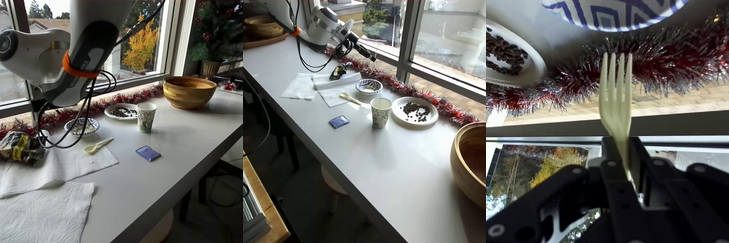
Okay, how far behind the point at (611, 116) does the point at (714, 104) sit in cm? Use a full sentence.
In this image, the point at (714, 104) is behind the point at (611, 116) by roughly 28.1 cm.

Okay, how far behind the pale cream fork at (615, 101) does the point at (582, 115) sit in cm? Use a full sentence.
In this image, the point at (582, 115) is behind the pale cream fork at (615, 101) by roughly 46.4 cm.

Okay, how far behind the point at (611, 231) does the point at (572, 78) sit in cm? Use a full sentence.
In this image, the point at (572, 78) is behind the point at (611, 231) by roughly 28.9 cm.

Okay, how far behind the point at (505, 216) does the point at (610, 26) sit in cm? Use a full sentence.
In this image, the point at (610, 26) is behind the point at (505, 216) by roughly 16.1 cm.

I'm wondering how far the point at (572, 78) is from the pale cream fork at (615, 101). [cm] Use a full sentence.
Measured point to point, the pale cream fork at (615, 101) and the point at (572, 78) are 21.4 cm apart.

